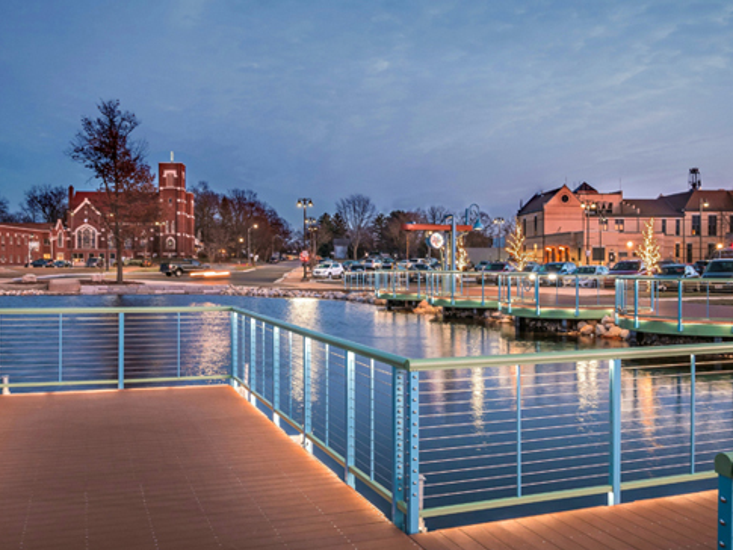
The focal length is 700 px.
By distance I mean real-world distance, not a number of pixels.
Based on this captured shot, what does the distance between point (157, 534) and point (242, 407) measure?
4090 mm

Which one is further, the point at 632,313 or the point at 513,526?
the point at 632,313

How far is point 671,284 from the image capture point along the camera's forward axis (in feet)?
119

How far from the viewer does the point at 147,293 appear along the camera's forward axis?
38700 millimetres

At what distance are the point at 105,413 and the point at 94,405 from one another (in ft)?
1.82

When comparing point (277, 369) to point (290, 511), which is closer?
point (290, 511)

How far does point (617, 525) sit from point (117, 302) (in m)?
31.9

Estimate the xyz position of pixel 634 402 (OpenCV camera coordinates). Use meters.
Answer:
(5.10, 2.44, 13.29)

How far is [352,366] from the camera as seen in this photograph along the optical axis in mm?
5634

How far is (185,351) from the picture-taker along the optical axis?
63.8 ft

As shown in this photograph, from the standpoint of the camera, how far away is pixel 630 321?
2069 cm

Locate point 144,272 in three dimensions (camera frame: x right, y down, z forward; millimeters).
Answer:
(-19840, -186, 63115)

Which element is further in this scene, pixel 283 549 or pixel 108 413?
pixel 108 413

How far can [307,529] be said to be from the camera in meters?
4.56

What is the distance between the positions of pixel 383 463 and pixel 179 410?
2.98 m

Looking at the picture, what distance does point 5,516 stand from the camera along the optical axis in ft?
16.0

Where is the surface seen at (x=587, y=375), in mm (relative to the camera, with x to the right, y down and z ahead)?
(5192, 2368, 16430)

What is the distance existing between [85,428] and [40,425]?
555 millimetres

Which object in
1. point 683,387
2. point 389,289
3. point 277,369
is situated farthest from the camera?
point 389,289

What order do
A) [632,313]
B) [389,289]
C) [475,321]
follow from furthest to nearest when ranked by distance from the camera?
[389,289] > [475,321] > [632,313]

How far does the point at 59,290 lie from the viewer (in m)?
38.9

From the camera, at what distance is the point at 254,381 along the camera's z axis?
9007mm

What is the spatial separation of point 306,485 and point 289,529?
3.04 feet
